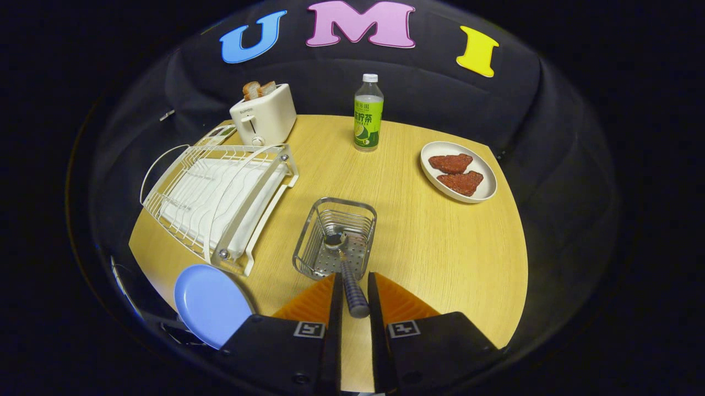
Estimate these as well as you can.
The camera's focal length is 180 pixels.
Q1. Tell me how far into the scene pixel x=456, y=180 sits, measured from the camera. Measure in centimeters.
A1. 33.6cm.

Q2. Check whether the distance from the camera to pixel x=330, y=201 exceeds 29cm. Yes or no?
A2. No.

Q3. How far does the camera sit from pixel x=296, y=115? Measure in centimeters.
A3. 54.4cm.

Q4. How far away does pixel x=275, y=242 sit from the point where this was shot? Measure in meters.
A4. 0.261m.

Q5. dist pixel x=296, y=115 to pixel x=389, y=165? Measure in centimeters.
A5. 42.4cm.

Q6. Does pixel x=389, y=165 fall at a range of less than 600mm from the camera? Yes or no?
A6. Yes.

